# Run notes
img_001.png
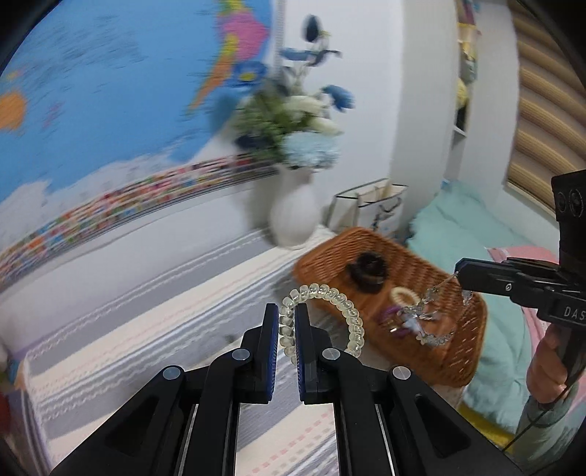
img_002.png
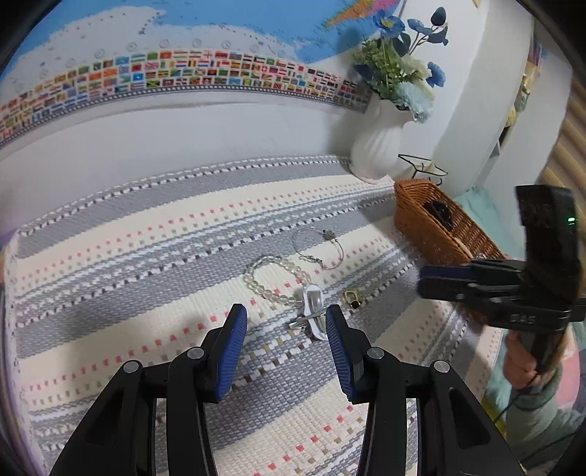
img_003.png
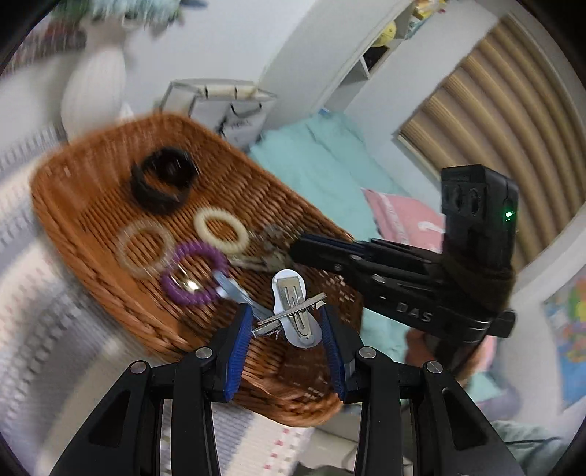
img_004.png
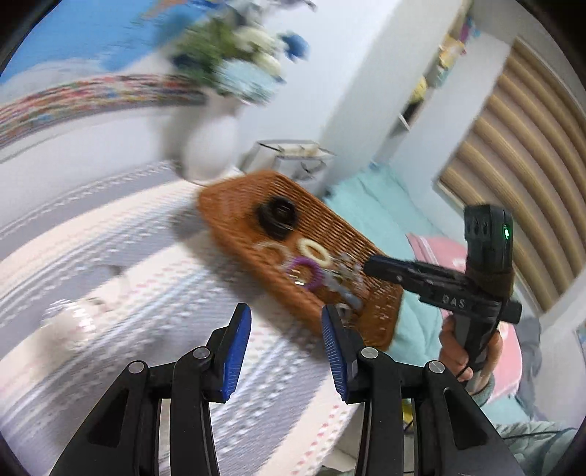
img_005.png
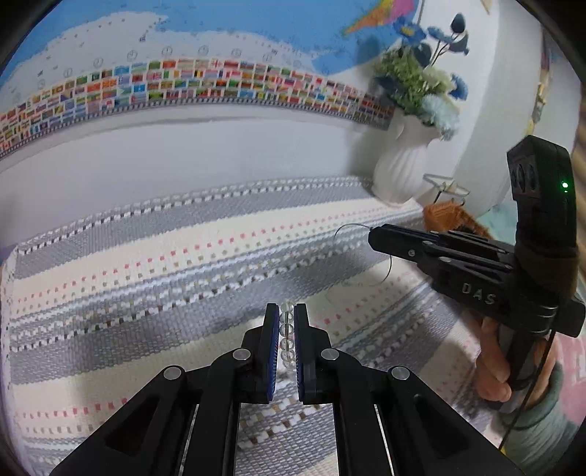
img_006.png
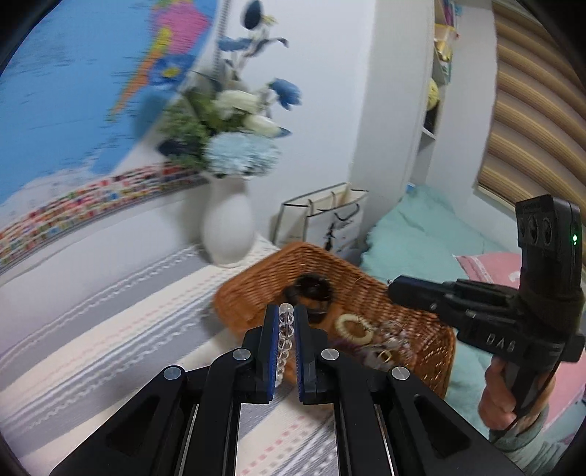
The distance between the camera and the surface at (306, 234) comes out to 52.6cm.
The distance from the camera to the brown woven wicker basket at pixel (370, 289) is 31.1cm.
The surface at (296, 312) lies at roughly 11.3cm from the camera.
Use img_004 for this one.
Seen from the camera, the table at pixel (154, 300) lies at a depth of 21.1cm.
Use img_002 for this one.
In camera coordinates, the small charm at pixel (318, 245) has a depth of 26.7cm.
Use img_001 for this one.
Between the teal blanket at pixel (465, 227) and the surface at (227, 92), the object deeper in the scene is the teal blanket at pixel (465, 227).
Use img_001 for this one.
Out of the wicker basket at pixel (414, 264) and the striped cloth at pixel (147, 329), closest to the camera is the striped cloth.
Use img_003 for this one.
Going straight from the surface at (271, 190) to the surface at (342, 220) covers 22.3cm.
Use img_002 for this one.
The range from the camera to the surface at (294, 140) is 38.2cm.
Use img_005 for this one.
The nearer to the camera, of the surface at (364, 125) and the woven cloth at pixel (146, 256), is the woven cloth at pixel (146, 256).
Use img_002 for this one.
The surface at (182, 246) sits 21.3cm from the camera.
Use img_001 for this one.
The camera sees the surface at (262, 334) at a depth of 9.5cm.
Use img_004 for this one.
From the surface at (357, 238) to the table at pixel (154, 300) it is 30.4cm.
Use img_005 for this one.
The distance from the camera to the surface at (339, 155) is 38.2cm.
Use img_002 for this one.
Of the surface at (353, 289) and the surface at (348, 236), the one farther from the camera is the surface at (348, 236).
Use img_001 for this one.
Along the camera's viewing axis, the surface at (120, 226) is 28.9cm out.
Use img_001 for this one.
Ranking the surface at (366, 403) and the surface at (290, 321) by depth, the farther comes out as the surface at (290, 321).
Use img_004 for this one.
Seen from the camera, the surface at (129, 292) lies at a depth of 20.2cm.
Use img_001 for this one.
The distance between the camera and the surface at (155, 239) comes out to 34.4cm.
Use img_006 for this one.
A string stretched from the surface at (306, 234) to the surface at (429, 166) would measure 106.3cm.
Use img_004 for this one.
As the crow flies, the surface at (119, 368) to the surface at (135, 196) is 25.4cm.
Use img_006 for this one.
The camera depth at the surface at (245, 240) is 36.5cm.
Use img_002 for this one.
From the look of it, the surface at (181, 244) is 21.4cm from the camera.
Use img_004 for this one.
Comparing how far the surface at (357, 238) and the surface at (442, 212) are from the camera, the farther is the surface at (442, 212).
